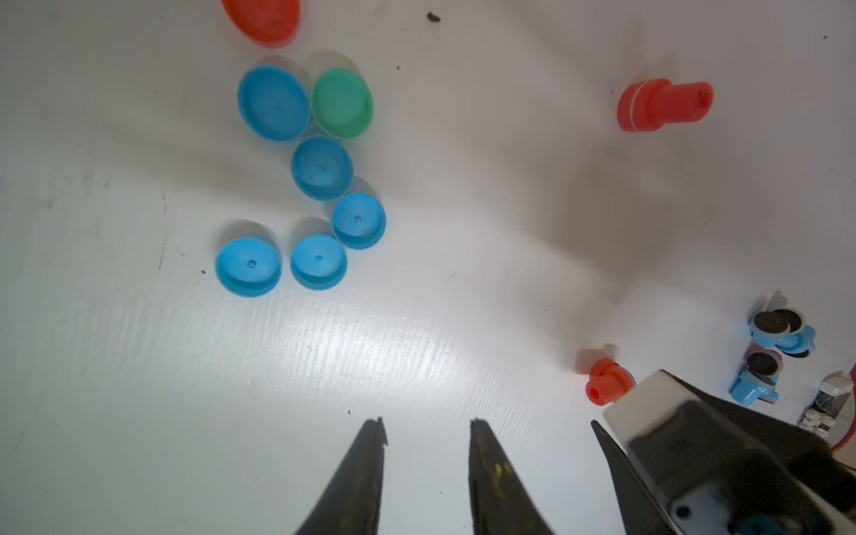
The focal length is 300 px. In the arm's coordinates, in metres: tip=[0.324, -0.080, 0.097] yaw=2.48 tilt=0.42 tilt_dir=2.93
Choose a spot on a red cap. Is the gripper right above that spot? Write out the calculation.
Red cap: pixel (261, 18)
Going straight down, the gripper lands at: (372, 320)
Error right in the picture ≈ -0.037 m
Error up in the picture ≈ 0.127 m
Picture right, in the arm's axes = (cos(yaw), sin(yaw)) = (cos(2.48), sin(2.48)) = (-0.789, 0.614)
Picture up, in the arm's axes = (-sin(yaw), cos(yaw)) = (-0.614, -0.789)
Move = error right × picture right + error up × picture up = -0.037 × (-0.789, 0.614) + 0.127 × (-0.614, -0.789) = (-0.049, -0.123) m
New position = tip + move = (0.324, -0.080) + (-0.049, -0.123) = (0.275, -0.203) m
Length of the move = √((-0.049)² + (-0.123)²) = 0.132 m
Lined up (within 0.02 m)? 0.132 ≥ 0.02, so no
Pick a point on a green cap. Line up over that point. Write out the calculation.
Green cap: pixel (343, 102)
Going straight down, the gripper lands at: (372, 320)
Error right in the picture ≈ -0.008 m
Error up in the picture ≈ 0.101 m
Picture right, in the arm's axes = (cos(yaw), sin(yaw)) = (cos(2.48), sin(2.48)) = (-0.789, 0.614)
Picture up, in the arm's axes = (-sin(yaw), cos(yaw)) = (-0.614, -0.789)
Move = error right × picture right + error up × picture up = -0.008 × (-0.789, 0.614) + 0.101 × (-0.614, -0.789) = (-0.056, -0.085) m
New position = tip + move = (0.324, -0.080) + (-0.056, -0.085) = (0.268, -0.165) m
Length of the move = √((-0.056)² + (-0.085)²) = 0.102 m
Lined up already (within 0.02 m)? 0.102 ≥ 0.02, so no
